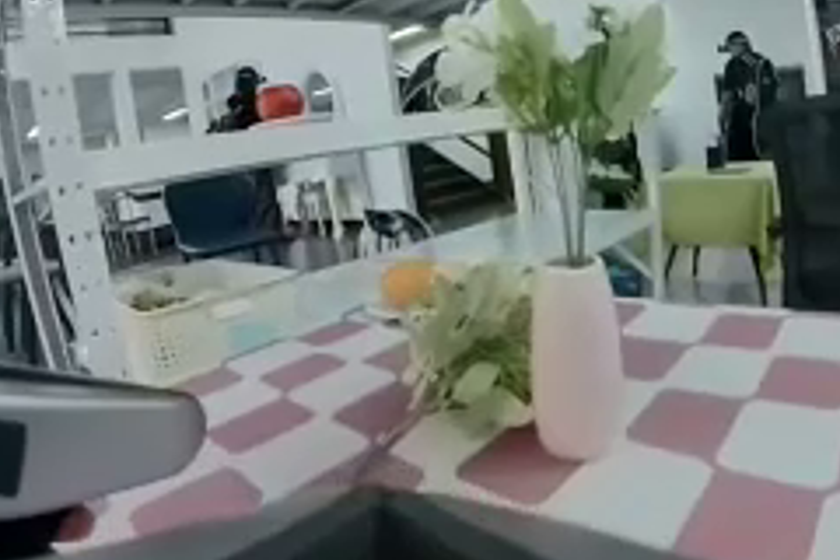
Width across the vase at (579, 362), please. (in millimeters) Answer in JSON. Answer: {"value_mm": 54}
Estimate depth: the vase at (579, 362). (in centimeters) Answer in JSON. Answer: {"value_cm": 30.0}
